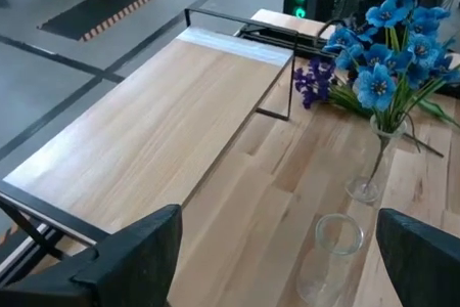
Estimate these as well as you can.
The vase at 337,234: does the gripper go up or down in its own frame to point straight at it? The gripper should go down.
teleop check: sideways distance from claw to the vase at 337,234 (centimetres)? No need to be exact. About 7 cm right, I think.
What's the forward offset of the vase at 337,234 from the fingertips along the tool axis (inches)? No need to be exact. 8 in or so.
